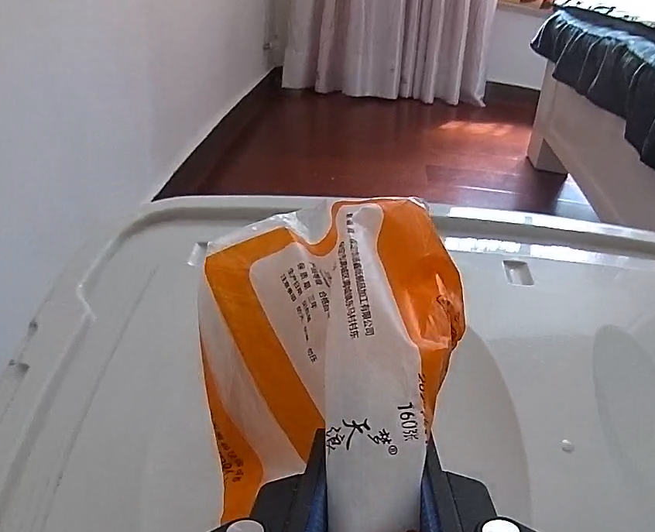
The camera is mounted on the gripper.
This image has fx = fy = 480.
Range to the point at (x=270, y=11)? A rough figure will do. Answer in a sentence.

Seen from the camera, the point at (x=270, y=11) lies at a depth of 1712 millimetres.

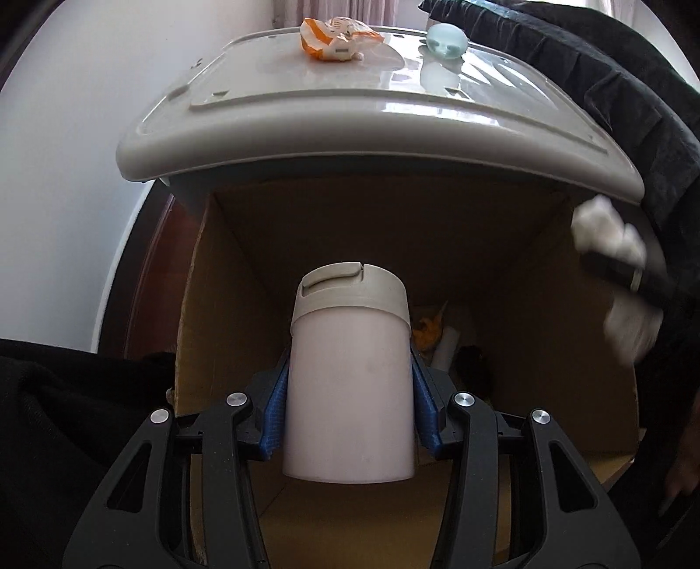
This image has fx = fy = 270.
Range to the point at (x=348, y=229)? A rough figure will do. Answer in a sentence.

Seen from the camera, the point at (x=348, y=229) lies at a depth of 257 millimetres.

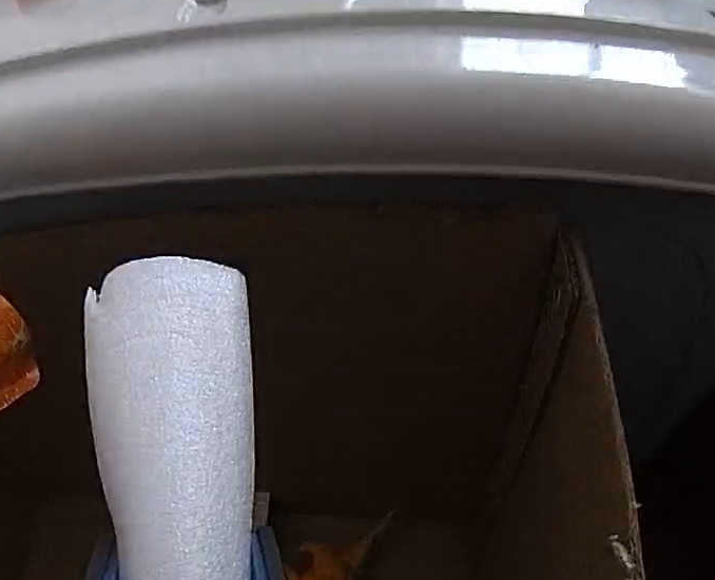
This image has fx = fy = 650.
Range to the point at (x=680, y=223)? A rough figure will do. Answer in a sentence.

Seen from the camera, the point at (x=680, y=223) lies at a depth of 237 millimetres.

